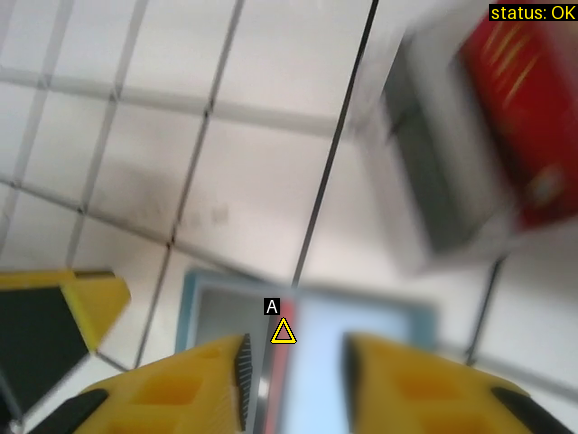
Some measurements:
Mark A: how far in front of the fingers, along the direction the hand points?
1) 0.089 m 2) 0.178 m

1)

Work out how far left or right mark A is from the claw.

left: 0.005 m

